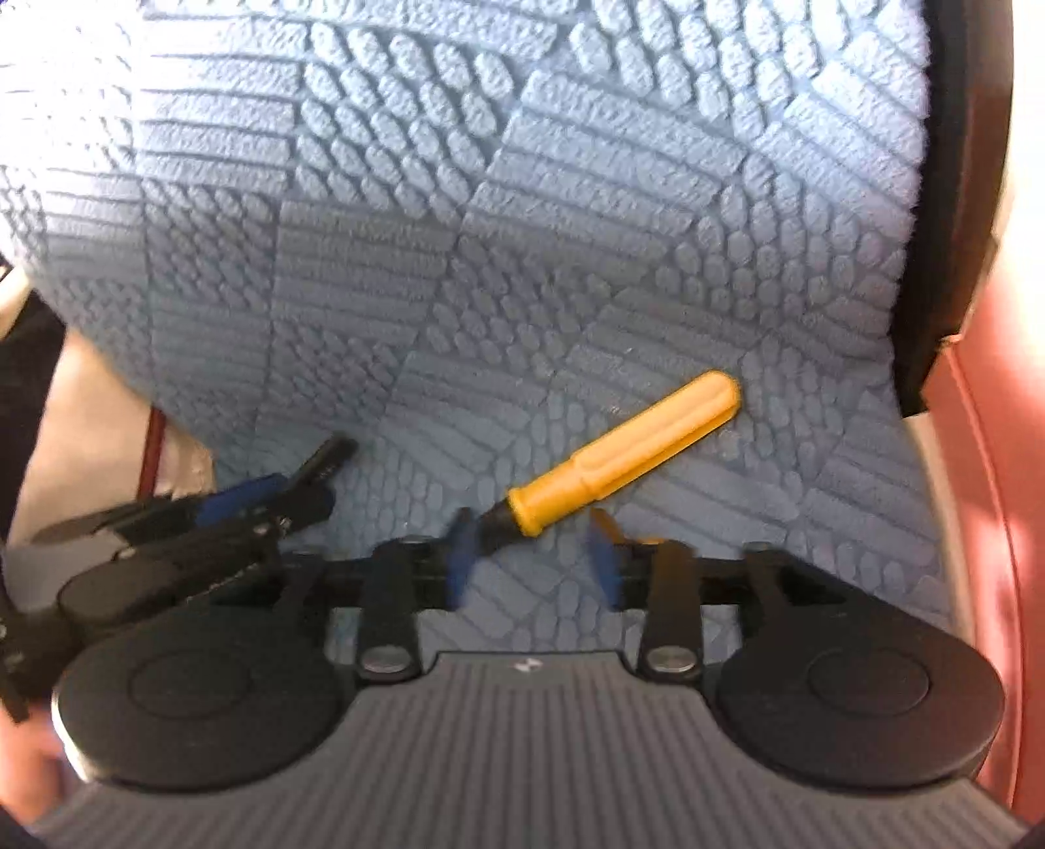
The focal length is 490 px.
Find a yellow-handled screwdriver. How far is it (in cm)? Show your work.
Position in the image: (637, 446)
Endpoints: (593, 441), (621, 487)
Apparent span = sqrt((621 - 593)^2 + (487 - 441)^2) = 54 px
Physical span ≈ 1.8 cm
Distance from the camera = focal length * physical span / apparent span = 490 * 1.8 / 54 = 16.3 cm
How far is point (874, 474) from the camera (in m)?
0.135
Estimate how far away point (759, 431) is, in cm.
15.9
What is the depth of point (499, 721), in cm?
4.6
